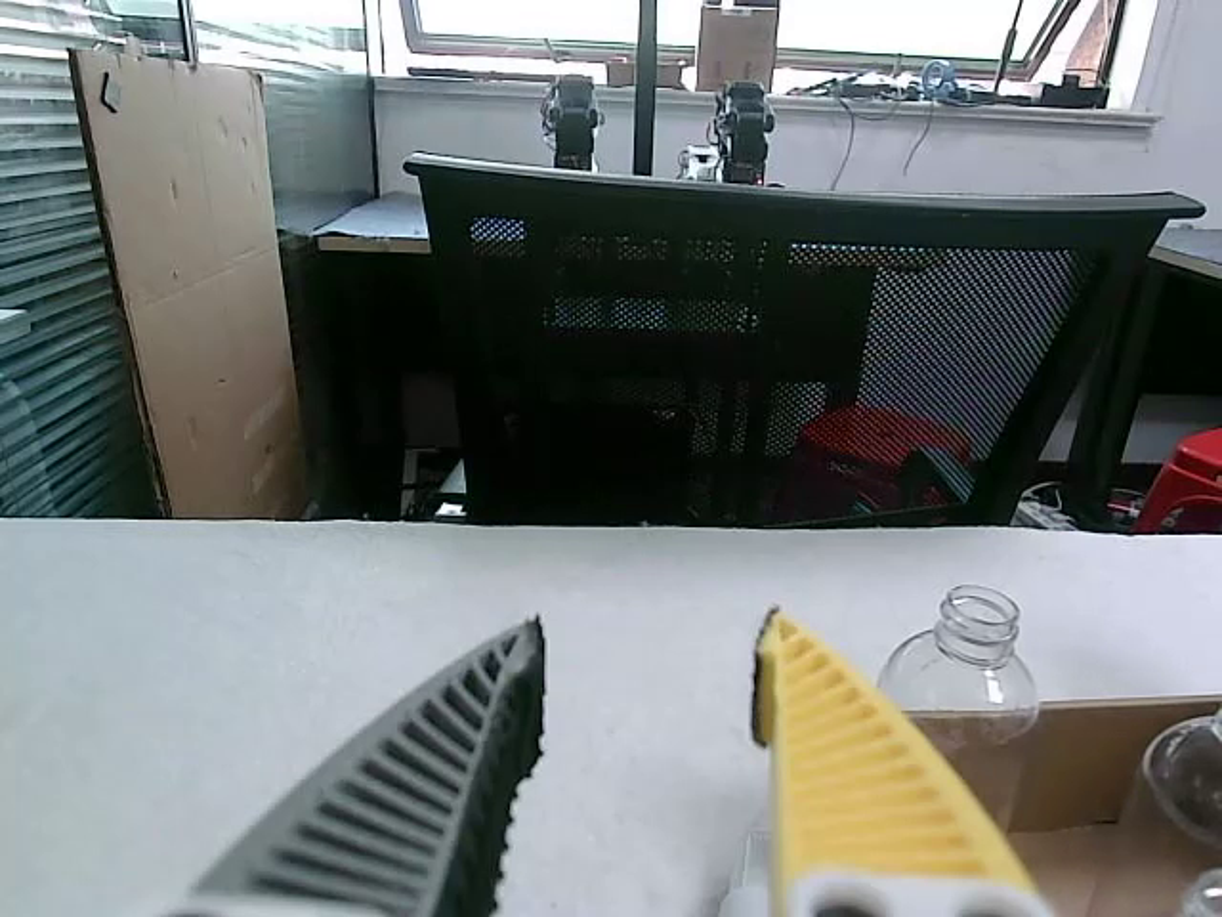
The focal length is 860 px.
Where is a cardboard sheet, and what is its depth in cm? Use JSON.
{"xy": [176, 134], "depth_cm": 101.3}
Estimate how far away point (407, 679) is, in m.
0.358
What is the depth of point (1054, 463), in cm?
226.4
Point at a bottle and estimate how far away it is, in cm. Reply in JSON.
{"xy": [957, 677], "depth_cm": 21.8}
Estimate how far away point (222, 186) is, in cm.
112.8
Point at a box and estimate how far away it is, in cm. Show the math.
Location: (736, 48)
Edge pixels: (697, 44), (776, 44)
Span in the image = 776 - 697 = 79 px
Actual span ≈ 17.7 cm
Depth = focal length · actual span / span in the image = 860 · 17.7 / 79 = 192.7 cm
